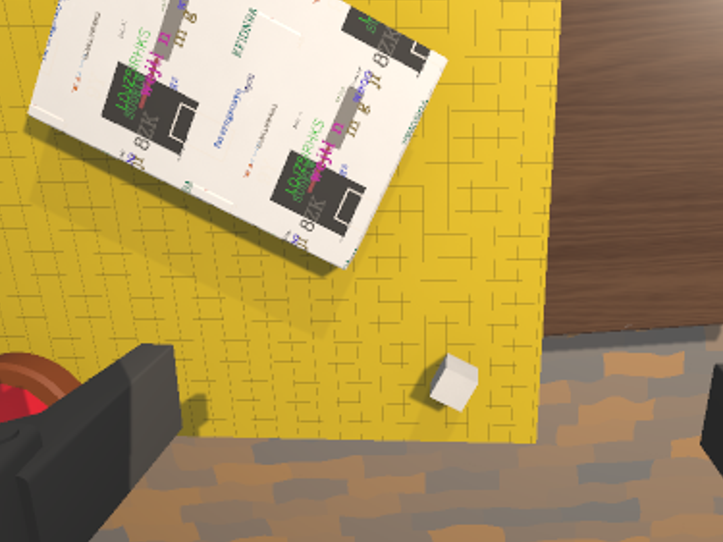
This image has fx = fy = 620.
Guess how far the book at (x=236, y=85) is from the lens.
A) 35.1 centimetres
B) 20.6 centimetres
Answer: A
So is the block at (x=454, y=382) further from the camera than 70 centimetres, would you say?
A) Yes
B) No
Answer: B
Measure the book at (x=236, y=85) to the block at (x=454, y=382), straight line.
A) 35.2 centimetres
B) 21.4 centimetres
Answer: B
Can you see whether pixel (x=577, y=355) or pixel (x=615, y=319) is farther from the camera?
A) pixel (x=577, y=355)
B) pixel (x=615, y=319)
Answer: A
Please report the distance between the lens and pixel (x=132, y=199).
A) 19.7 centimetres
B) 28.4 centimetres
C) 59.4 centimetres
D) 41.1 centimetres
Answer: D
